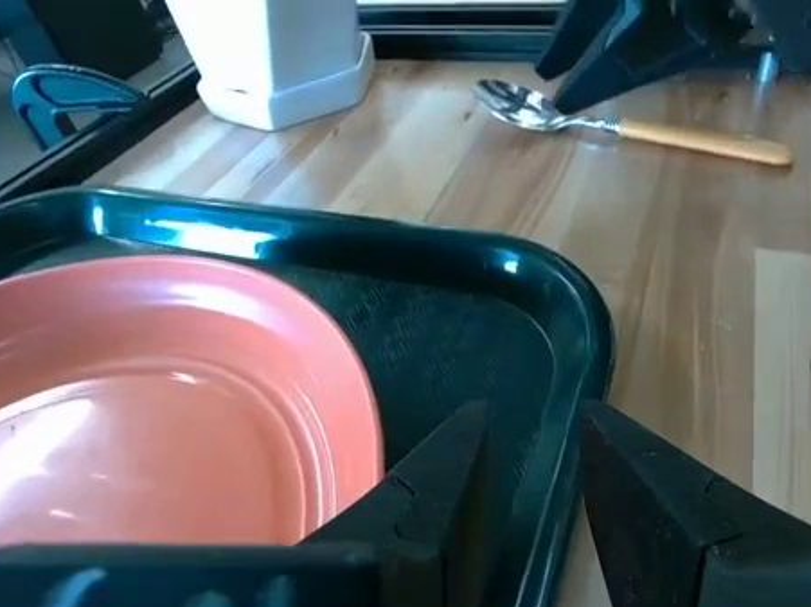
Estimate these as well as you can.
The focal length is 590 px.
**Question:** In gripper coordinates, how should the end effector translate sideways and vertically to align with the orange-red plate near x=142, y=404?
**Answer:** The sideways and vertical offset from the gripper's axis to the orange-red plate near x=142, y=404 is 14.5 cm left and 5.0 cm down.

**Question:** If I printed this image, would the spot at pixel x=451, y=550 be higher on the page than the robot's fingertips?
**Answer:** No.

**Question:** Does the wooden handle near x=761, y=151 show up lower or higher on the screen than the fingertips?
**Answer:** In the picture, the wooden handle near x=761, y=151 appears higher than the fingertips.

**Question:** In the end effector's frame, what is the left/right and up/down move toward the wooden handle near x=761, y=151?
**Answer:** The sideways and vertical offset from the gripper's axis to the wooden handle near x=761, y=151 is 13.8 cm right and 3.8 cm up.

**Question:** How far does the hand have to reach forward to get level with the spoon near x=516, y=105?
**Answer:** The gripper's remaining advance to be level with the spoon near x=516, y=105 is 29.4 cm.

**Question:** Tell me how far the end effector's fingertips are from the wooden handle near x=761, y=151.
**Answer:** Straight-line range from the fingertips to the wooden handle near x=761, y=151: 27.3 cm.

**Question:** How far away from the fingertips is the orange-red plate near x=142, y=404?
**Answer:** The gap between the jaw tips and the orange-red plate near x=142, y=404 is about 18.7 cm.

